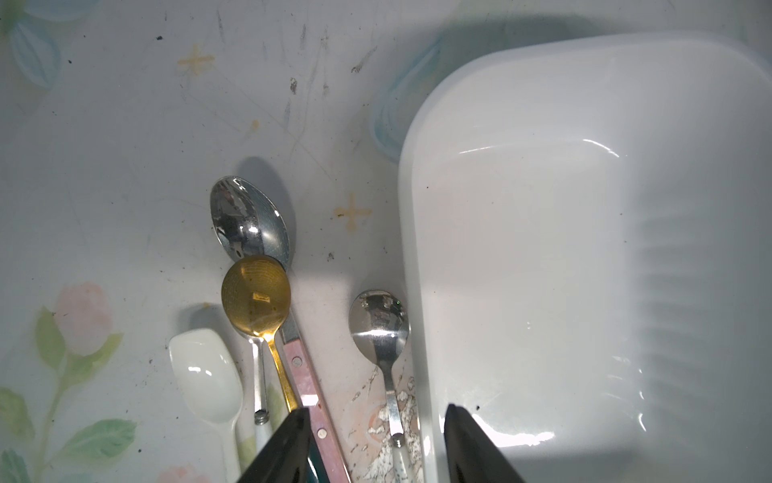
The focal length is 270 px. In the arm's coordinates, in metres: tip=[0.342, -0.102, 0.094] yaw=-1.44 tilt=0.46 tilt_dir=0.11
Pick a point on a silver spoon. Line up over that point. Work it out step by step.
Silver spoon: pixel (379, 326)
Where the gripper would land: (378, 343)
Error right in the image ~ 0.000 m
Error up in the image ~ 0.010 m
Image right, in the arm's axes = (cos(yaw), sin(yaw)) = (cos(-1.44), sin(-1.44)) = (0.130, -0.991)
Image up, in the arm's axes = (-sin(yaw), cos(yaw)) = (0.991, 0.130)
Move = error right * image right + error up * image up = 0.000 * (0.130, -0.991) + 0.010 * (0.991, 0.130) = (0.010, 0.001) m
Target = tip + move = (0.342, -0.102) + (0.010, 0.001) = (0.352, -0.101) m
Distance to move = sqrt(0.010**2 + 0.001**2) = 0.010 m
Lined up to begin with (within 0.02 m)? 0.010 < 0.02, so yes
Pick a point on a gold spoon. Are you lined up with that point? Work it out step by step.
Gold spoon: pixel (255, 284)
Where the gripper would land: (378, 343)
Error right in the image ~ -0.073 m
Error up in the image ~ 0.033 m
Image right, in the arm's axes = (cos(yaw), sin(yaw)) = (cos(-1.44), sin(-1.44)) = (0.130, -0.991)
Image up, in the arm's axes = (-sin(yaw), cos(yaw)) = (0.991, 0.130)
Move = error right * image right + error up * image up = -0.073 * (0.130, -0.991) + 0.033 * (0.991, 0.130) = (0.023, 0.077) m
Target = tip + move = (0.342, -0.102) + (0.023, 0.077) = (0.365, -0.025) m
Distance to move = sqrt(0.023**2 + 0.077**2) = 0.080 m
Lined up (within 0.02 m)? 0.080 >= 0.02, so no
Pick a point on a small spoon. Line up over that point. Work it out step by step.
Small spoon: pixel (202, 363)
Where the gripper would land: (378, 343)
Error right in the image ~ -0.108 m
Error up in the image ~ -0.013 m
Image right, in the arm's axes = (cos(yaw), sin(yaw)) = (cos(-1.44), sin(-1.44)) = (0.130, -0.991)
Image up, in the arm's axes = (-sin(yaw), cos(yaw)) = (0.991, 0.130)
Move = error right * image right + error up * image up = -0.108 * (0.130, -0.991) + (-0.013) * (0.991, 0.130) = (-0.027, 0.105) m
Target = tip + move = (0.342, -0.102) + (-0.027, 0.105) = (0.315, 0.003) m
Distance to move = sqrt((-0.027)**2 + 0.105**2) = 0.108 m
Lined up to begin with (within 0.02 m)? 0.108 >= 0.02, so no
